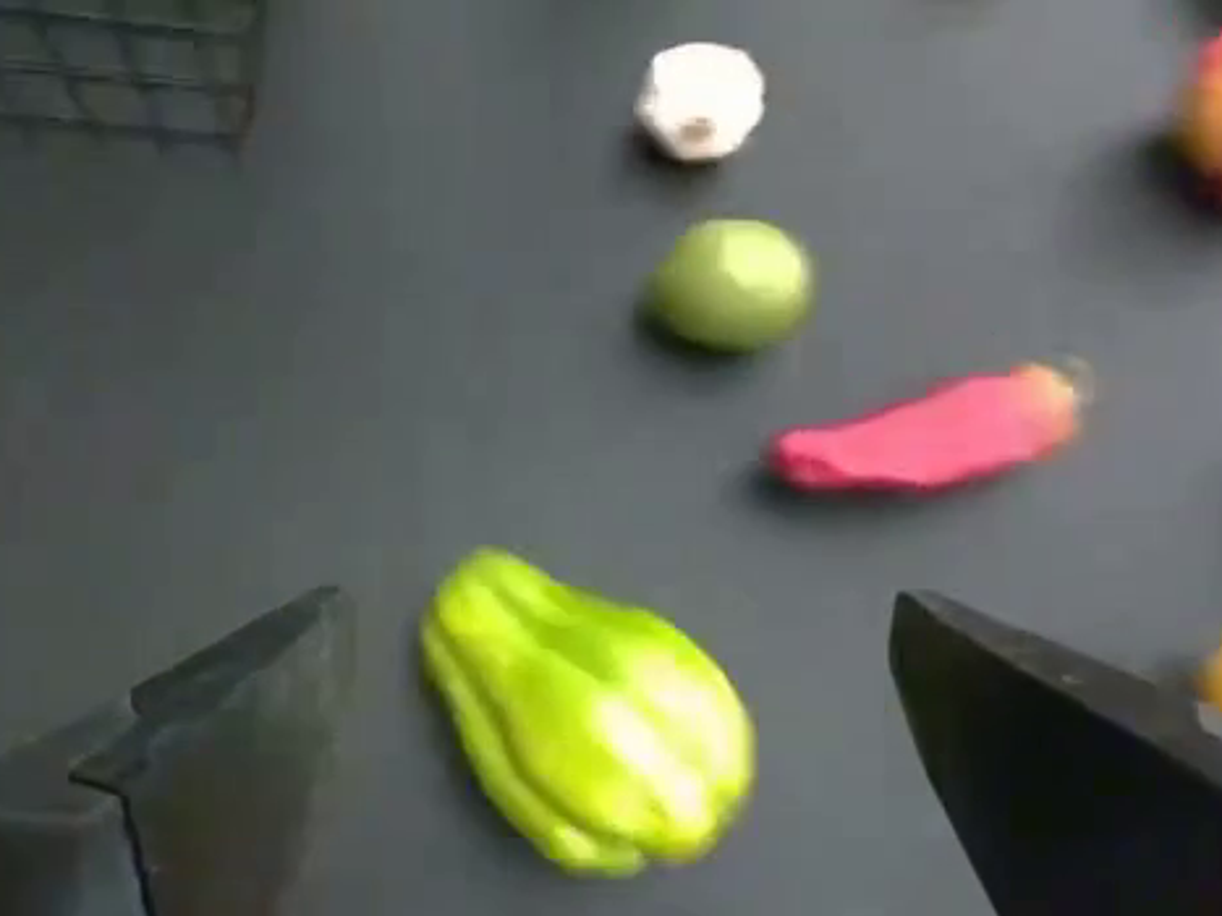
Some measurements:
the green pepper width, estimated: 6.8 cm.
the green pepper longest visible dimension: 10.3 cm.
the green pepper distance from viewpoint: 21.7 cm.
